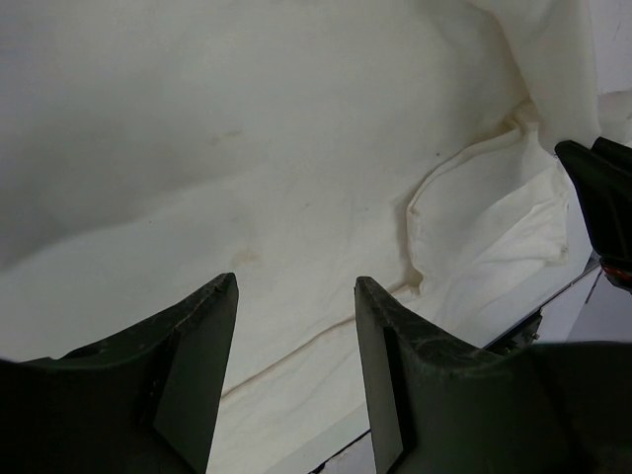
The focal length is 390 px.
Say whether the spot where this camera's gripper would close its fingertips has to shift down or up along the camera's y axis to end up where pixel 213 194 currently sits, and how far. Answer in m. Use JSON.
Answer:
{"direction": "up", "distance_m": 0.040}

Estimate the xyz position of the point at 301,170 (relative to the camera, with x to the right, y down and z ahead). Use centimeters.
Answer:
(-0.4, -3.9, 21.6)

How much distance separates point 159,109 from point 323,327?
0.629ft

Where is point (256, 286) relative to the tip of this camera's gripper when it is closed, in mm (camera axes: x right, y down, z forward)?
(-26, 11, 85)

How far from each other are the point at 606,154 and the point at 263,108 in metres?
0.200

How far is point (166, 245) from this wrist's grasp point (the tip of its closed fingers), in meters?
0.077

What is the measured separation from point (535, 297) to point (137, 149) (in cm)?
56.7

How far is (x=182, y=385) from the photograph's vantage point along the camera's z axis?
0.290 feet

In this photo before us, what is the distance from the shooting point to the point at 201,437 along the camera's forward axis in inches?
4.07

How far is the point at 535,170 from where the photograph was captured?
37.0 cm

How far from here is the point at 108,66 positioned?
0.144 meters

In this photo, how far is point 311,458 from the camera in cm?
37.8

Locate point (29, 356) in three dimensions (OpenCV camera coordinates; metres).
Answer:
(-0.127, 0.053, 0.175)

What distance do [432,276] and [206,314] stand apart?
0.267 metres

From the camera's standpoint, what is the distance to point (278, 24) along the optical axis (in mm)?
173

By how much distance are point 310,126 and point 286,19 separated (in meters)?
0.052

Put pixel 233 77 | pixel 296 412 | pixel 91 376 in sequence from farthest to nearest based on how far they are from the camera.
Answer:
pixel 296 412 > pixel 233 77 > pixel 91 376

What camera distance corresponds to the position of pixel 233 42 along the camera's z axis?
16.5 cm

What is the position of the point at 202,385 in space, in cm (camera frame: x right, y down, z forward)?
(-2.9, 3.9, 10.5)

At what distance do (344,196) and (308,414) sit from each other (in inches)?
7.94

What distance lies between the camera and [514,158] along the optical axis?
1.115 ft

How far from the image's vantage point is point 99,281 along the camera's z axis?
0.584 feet

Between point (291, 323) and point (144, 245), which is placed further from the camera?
point (291, 323)

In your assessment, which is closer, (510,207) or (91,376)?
(91,376)

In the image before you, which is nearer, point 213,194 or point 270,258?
point 213,194

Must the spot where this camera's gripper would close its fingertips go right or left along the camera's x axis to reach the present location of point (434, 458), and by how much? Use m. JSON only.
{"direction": "right", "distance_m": 0.026}

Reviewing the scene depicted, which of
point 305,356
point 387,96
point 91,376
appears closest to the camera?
point 91,376
